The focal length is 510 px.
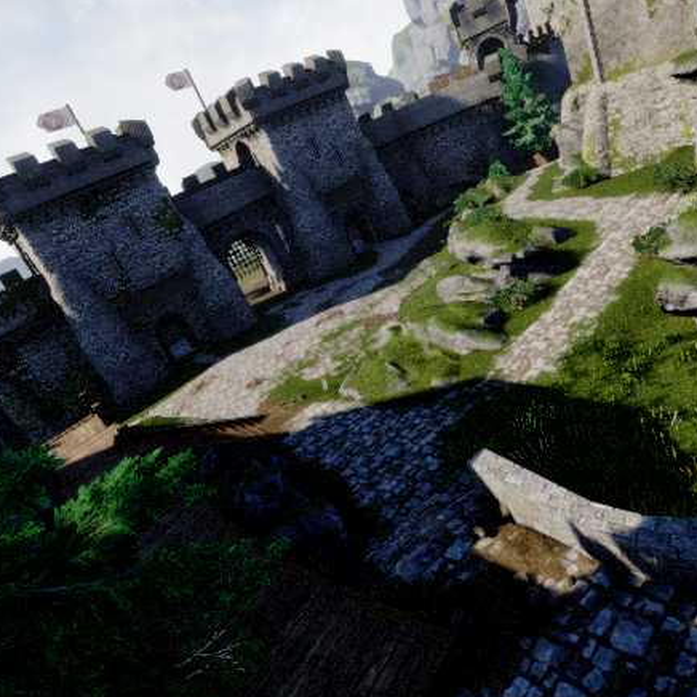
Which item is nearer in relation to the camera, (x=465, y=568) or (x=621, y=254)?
(x=465, y=568)

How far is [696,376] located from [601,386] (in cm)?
213

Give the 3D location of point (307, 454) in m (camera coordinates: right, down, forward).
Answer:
(-1.27, 3.35, 16.57)

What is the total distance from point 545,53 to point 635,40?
3346 cm

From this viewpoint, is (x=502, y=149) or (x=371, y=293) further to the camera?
(x=502, y=149)

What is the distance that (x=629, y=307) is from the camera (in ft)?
50.9

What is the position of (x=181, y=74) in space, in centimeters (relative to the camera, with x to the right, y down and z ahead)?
(-1532, -2538, 4698)

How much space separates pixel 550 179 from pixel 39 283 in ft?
118

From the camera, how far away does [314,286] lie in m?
45.4

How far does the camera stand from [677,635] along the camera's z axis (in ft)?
18.9

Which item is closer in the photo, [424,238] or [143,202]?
[143,202]

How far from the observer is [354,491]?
1393cm

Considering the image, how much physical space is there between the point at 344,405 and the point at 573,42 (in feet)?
84.5

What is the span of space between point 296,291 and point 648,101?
101 ft

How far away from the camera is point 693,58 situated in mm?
20940

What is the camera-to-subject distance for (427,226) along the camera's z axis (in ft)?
156

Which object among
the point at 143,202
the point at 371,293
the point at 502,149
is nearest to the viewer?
the point at 371,293

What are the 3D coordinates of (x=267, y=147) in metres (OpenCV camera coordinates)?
(-6.86, -17.34, 43.70)

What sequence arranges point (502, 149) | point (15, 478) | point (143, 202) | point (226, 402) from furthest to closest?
point (502, 149)
point (143, 202)
point (226, 402)
point (15, 478)

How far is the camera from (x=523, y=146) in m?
45.9

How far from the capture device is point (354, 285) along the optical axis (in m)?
39.9

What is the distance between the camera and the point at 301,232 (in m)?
46.0

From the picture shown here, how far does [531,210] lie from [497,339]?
48.6ft
